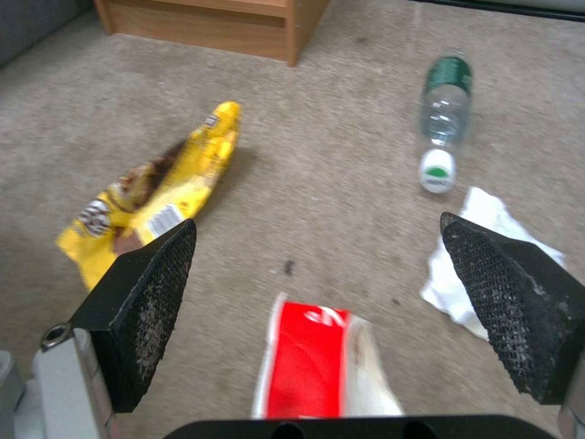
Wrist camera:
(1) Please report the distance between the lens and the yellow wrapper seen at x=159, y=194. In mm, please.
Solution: about 303 mm
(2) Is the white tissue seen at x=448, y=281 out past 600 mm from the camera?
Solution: no
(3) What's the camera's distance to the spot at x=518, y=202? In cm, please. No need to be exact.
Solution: about 31 cm
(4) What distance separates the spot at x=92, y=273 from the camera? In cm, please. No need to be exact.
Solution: about 26 cm
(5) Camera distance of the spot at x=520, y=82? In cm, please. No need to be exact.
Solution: about 43 cm
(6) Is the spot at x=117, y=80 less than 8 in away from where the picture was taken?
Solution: no
